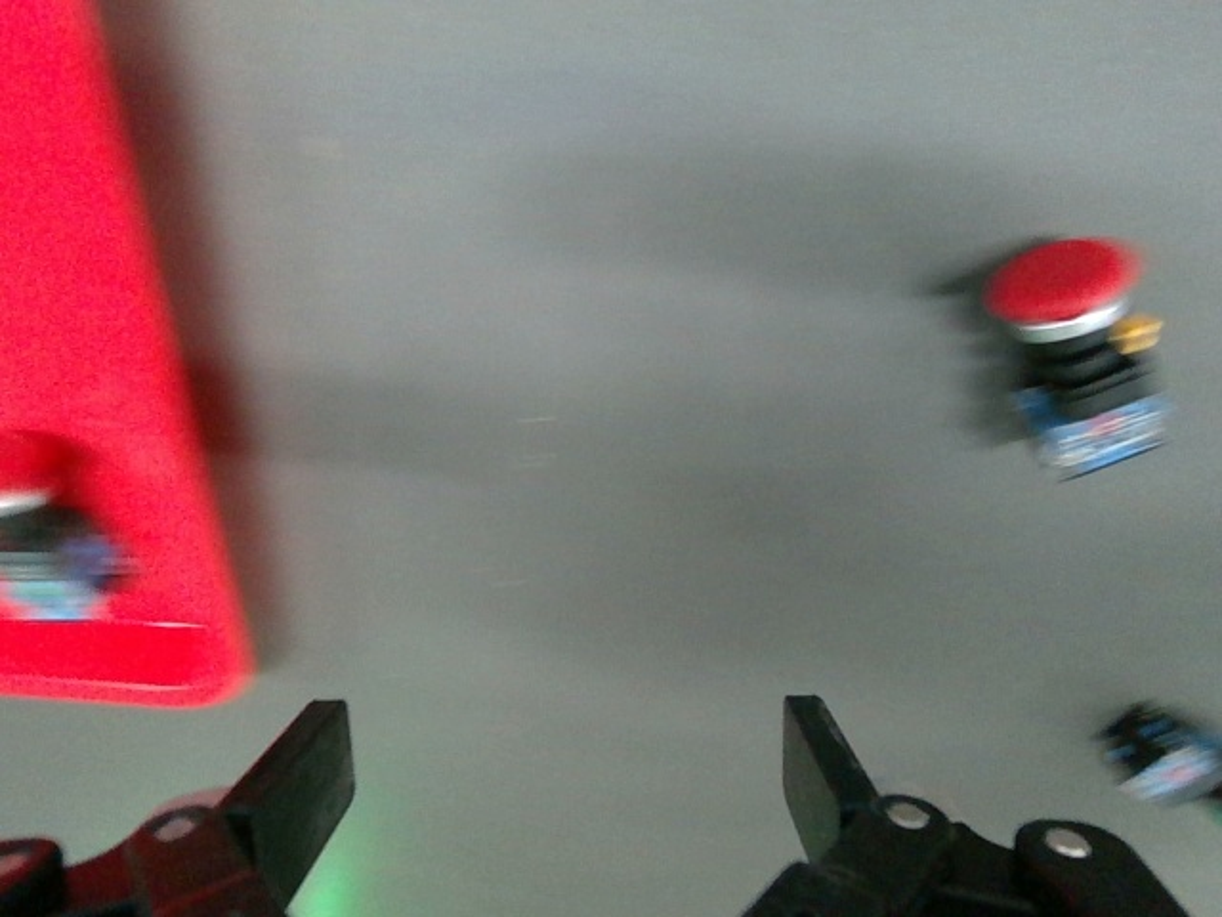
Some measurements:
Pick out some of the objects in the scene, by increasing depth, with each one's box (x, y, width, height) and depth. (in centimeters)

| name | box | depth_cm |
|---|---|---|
| small bottle with red cap | [985, 239, 180, 233] | 24.6 |
| red plastic tray | [0, 0, 252, 707] | 27.2 |
| small bottle with red cap | [0, 432, 124, 189] | 29.2 |

